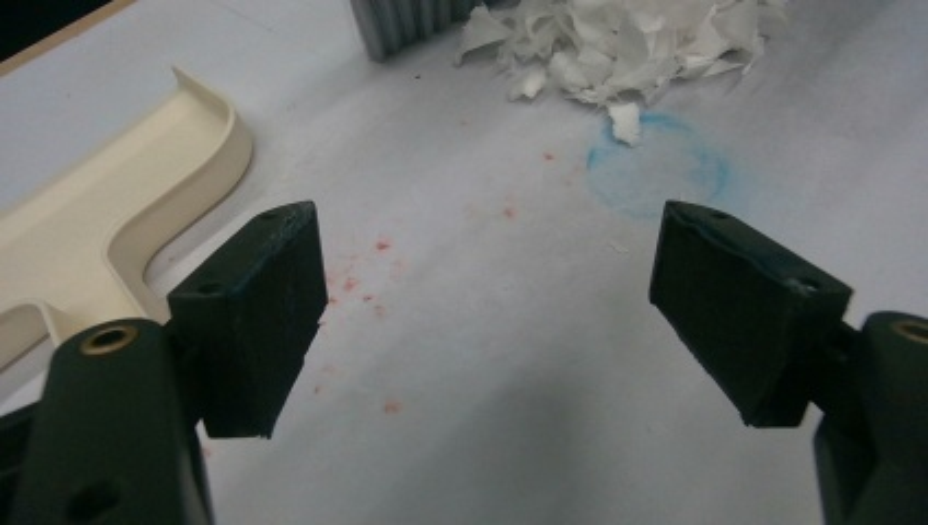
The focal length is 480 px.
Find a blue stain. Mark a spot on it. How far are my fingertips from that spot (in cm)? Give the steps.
Where the fingertips would meet: pixel (485, 242), depth: about 10.8 cm
Blue stain: pixel (670, 169), depth: about 16.1 cm
Ahead = object depth - fingertip depth = 16.1 - 10.8 = 5.3 cm
Right of the fingertips: about 6.6 cm
Down from the fingertips: about -2.7 cm
Total distance = sqrt(ahead^2 + right^2 + down^2) = sqrt(5.3^2 + 6.6^2 + (-2.7)^2) = 8.9 cm
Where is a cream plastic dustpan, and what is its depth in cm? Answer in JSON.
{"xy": [86, 232], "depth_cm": 20.5}
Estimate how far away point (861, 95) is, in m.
0.163
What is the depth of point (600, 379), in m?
0.127
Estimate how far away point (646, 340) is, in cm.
13.0
